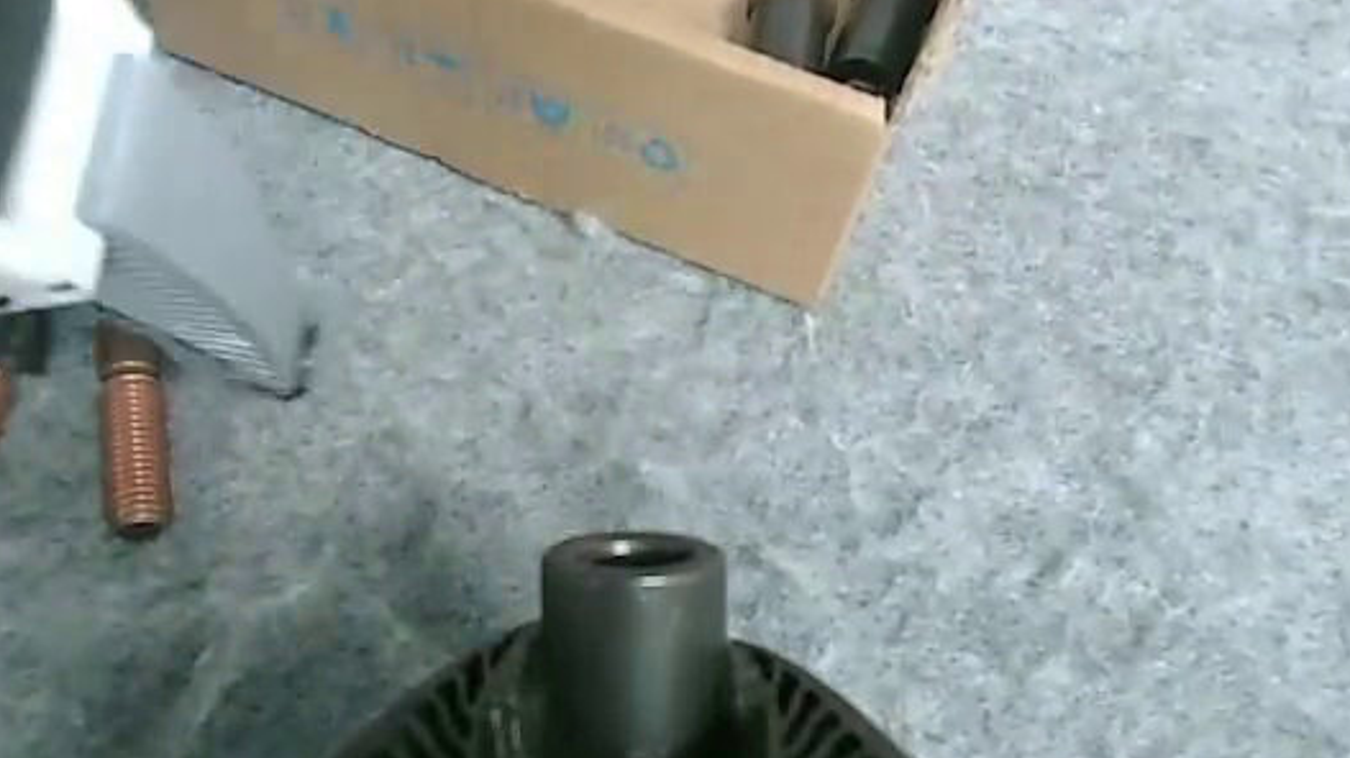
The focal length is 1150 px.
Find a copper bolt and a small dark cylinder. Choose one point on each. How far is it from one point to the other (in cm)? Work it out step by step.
Copper bolt: pixel (139, 505), depth ≈ 18.5 cm
Small dark cylinder: pixel (634, 659), depth ≈ 10.8 cm
Difference in the image plane ≈ 8.4 cm
Depth difference = 18.5 - 10.8 = 7.7 cm
Total distance = √(difference in the image plane² + depth difference²) = √(8.4² + 7.7²) = 11.4 cm
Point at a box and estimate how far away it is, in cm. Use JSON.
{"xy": [516, 1], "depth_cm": 19.9}
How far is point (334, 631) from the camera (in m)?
0.18
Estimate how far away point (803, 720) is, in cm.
11.1
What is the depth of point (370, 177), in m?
0.24
